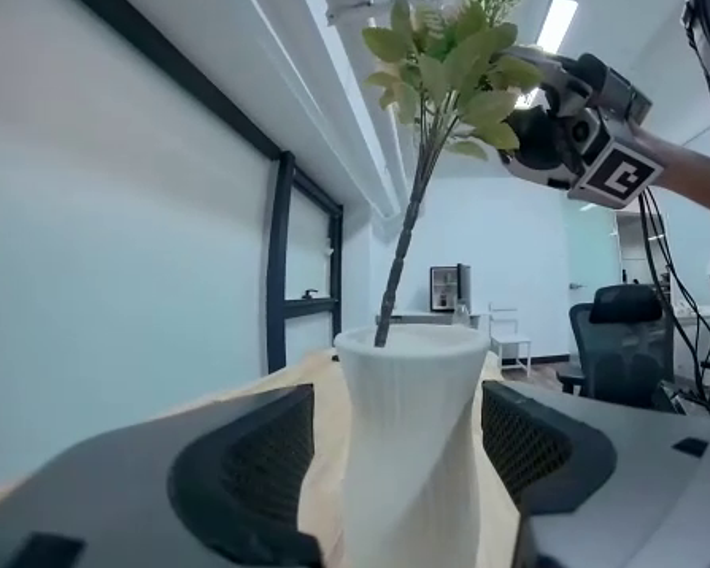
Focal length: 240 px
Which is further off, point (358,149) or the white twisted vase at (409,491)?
point (358,149)

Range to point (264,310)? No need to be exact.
1.3 m

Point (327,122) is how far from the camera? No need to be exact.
1.3 m

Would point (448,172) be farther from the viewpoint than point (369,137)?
yep

